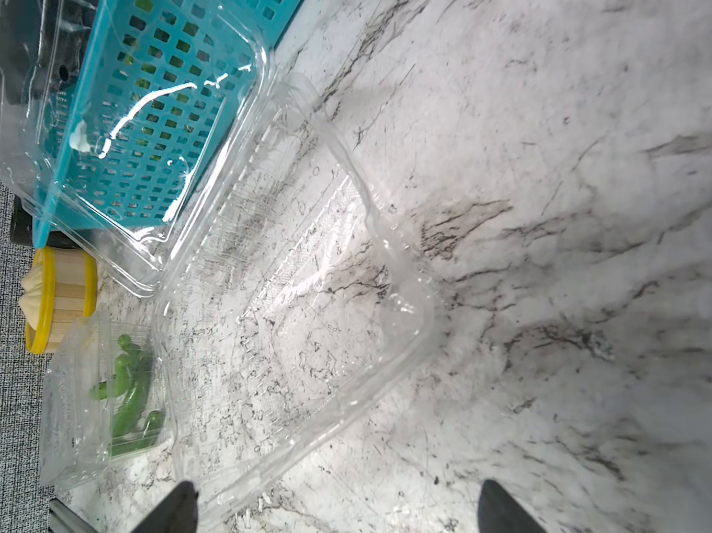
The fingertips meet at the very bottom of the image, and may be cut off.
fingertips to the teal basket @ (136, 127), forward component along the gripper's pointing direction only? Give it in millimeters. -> 212 millimeters
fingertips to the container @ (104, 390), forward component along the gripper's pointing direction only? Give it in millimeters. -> 198 millimeters
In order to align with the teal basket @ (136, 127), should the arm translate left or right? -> Left
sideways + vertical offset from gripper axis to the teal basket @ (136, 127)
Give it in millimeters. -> 144 millimeters to the left and 81 millimeters up
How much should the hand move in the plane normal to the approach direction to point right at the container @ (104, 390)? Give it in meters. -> 0.220 meters to the left and 0.128 meters down
